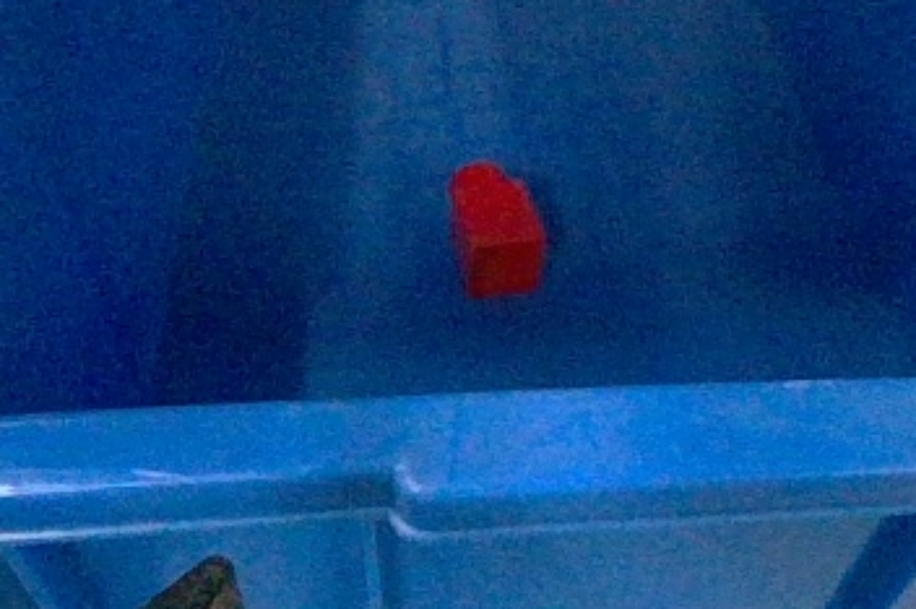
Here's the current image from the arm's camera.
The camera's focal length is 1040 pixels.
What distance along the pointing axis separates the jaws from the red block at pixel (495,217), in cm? About 32.9 centimeters.
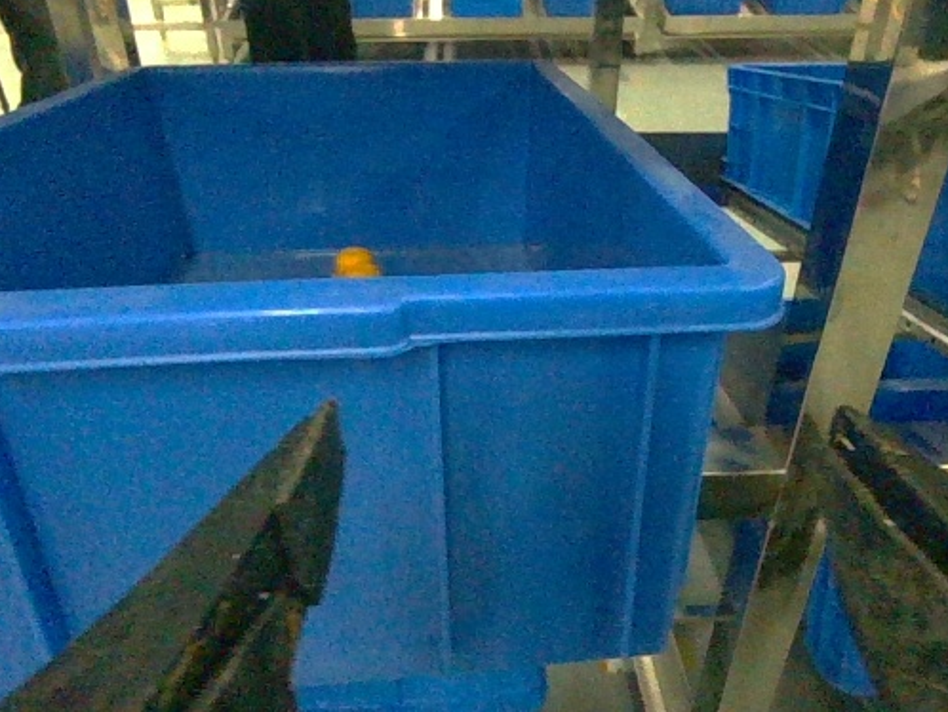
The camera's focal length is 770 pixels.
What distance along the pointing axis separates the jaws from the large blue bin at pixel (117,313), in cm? About 9.3 centimeters.
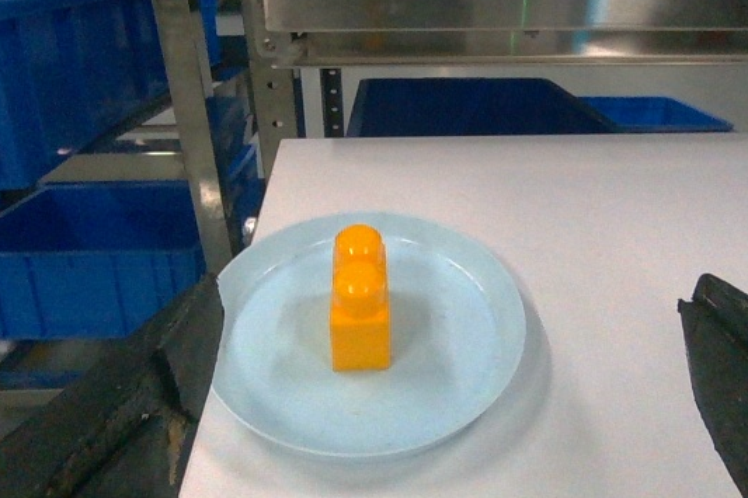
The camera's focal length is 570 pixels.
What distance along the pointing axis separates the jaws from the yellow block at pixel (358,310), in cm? About 13.7 centimeters.
